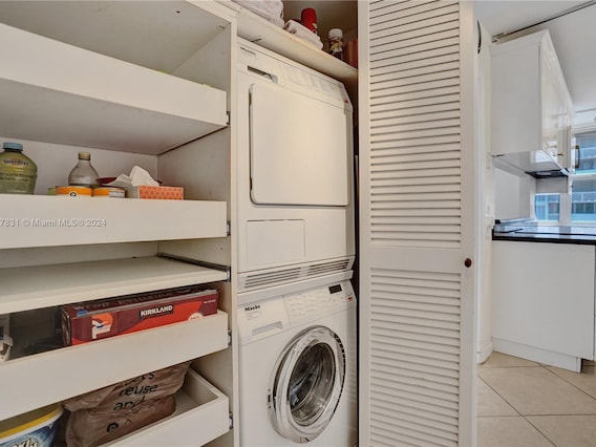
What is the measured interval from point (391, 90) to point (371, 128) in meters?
0.17

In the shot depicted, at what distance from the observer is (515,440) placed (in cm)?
157

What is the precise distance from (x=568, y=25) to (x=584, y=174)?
345 cm

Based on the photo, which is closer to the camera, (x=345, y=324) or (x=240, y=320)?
(x=240, y=320)

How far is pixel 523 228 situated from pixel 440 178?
2.48 m

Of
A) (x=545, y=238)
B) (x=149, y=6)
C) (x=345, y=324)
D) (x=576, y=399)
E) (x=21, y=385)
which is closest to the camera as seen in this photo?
(x=21, y=385)

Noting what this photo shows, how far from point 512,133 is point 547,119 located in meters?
0.32

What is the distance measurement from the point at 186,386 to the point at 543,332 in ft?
8.26

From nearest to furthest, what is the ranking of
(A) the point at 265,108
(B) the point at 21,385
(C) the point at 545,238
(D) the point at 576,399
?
(B) the point at 21,385, (A) the point at 265,108, (D) the point at 576,399, (C) the point at 545,238

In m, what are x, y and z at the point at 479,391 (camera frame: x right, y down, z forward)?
(1.19, 1.10, 2.01)

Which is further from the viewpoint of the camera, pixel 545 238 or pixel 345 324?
pixel 545 238

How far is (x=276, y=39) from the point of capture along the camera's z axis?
3.97ft

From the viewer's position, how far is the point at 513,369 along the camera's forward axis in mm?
2258

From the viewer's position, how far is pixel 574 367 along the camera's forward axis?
86.2 inches

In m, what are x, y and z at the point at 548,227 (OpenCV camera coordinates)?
(2.70, 0.04, 3.28)

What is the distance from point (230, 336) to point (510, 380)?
214 cm

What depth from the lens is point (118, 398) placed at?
94 cm

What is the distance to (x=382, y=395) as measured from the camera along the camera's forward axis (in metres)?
1.38

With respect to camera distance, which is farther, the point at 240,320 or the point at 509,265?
the point at 509,265

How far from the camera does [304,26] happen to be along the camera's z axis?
1403 mm

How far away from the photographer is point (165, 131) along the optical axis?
1068 mm

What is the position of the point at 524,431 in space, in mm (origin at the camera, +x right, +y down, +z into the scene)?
(1207, 1110, 1629)

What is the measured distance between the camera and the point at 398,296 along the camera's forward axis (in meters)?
1.35
